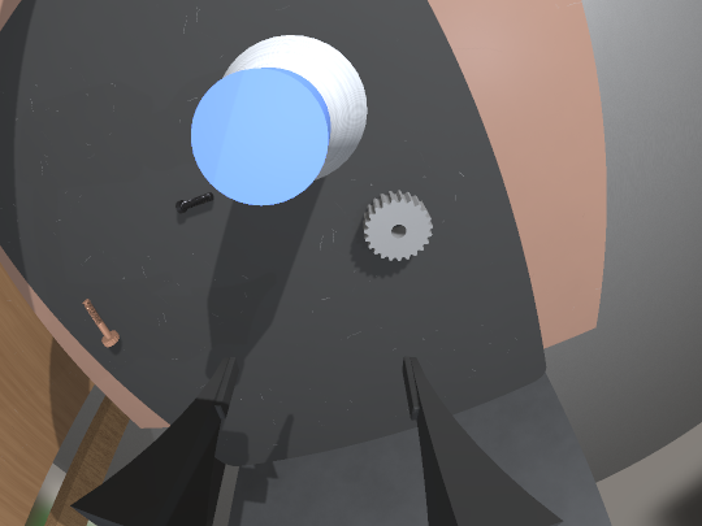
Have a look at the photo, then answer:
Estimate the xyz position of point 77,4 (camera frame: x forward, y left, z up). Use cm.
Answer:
(14.5, 19.0, 17.7)

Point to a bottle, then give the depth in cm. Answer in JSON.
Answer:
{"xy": [278, 120], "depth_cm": 6.7}

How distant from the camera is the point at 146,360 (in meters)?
0.319

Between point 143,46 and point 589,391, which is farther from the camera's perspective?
point 589,391

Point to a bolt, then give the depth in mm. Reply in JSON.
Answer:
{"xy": [193, 203], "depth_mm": 223}

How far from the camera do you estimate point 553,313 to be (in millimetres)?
291

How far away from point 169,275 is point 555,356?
1838mm

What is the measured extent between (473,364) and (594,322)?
13.7 centimetres

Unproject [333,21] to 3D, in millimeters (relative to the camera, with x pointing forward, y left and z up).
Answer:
(171, 10, 139)

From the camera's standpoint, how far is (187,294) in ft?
0.893

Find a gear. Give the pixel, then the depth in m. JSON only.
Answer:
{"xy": [399, 235], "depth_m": 0.232}

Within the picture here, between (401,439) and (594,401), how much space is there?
212.5 centimetres

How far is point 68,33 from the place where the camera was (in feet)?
0.509

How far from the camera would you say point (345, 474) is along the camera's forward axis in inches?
20.99

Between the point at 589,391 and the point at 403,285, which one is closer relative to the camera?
the point at 403,285

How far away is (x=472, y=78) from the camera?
0.620 ft

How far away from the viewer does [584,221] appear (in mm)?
241

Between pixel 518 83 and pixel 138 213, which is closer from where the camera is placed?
pixel 518 83

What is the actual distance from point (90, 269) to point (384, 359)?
28.1cm

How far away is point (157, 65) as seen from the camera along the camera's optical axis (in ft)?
0.584
